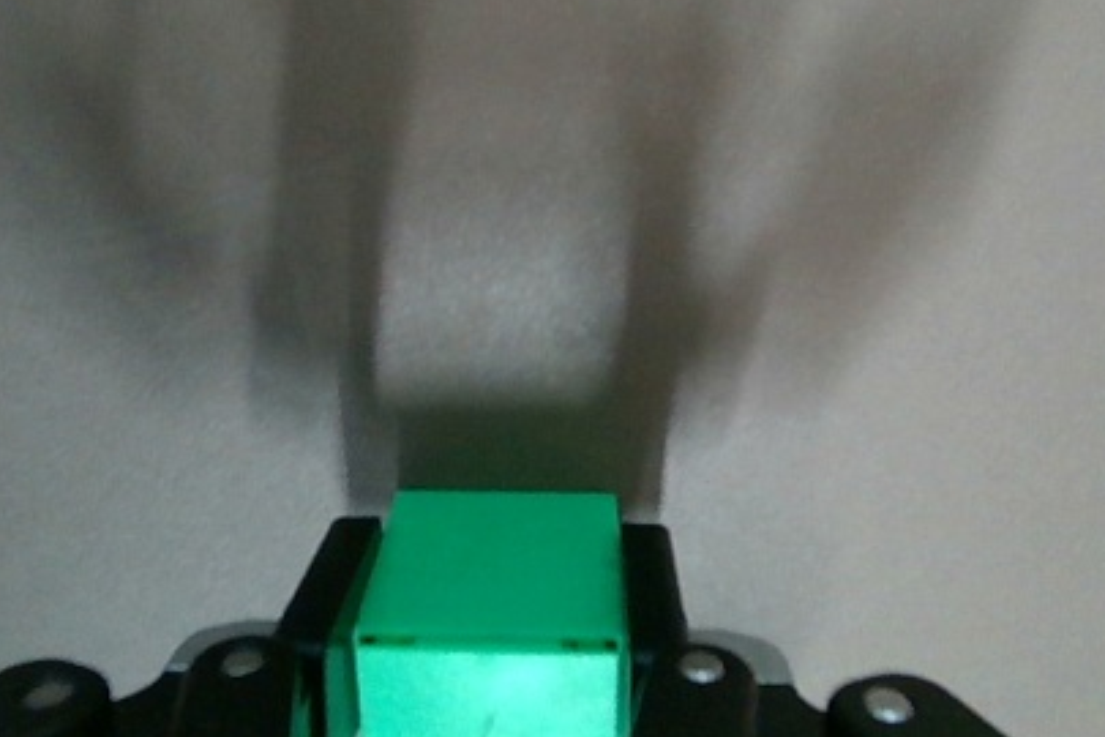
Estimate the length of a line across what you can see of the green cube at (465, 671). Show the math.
Real span ≈ 3.2 cm
Edge pixels: (353, 671), (628, 671)
Apparent span = 628 - 353 = 275 px
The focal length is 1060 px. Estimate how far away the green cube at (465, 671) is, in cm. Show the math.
Depth = focal length · real span / apparent span = 1060 · 3.2 / 275 = 12.3 cm
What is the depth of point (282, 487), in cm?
17.0
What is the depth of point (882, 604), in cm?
17.8
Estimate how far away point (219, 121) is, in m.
0.145
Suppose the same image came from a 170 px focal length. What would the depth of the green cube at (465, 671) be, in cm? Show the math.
Depth = focal length · real span / apparent span = 170 · 3.2 / 275 = 2.0 cm
